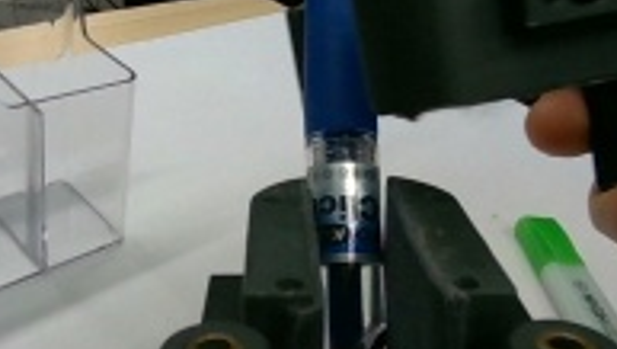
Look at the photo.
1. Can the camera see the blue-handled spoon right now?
no
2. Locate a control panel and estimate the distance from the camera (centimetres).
no control panel in view
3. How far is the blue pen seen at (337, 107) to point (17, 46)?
24.3 centimetres
